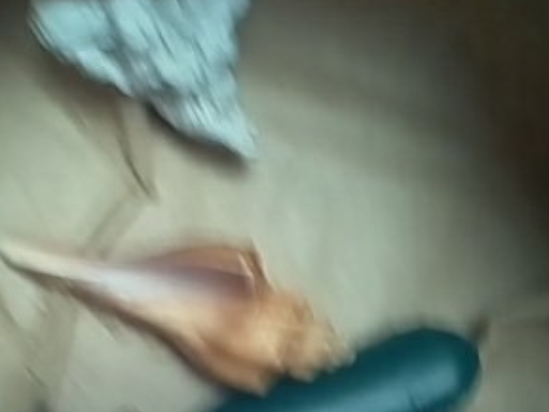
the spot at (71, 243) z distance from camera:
6 in.
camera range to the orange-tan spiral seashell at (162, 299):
6 in.
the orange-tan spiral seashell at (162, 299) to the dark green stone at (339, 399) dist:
2 in.
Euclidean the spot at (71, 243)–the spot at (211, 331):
2 in.
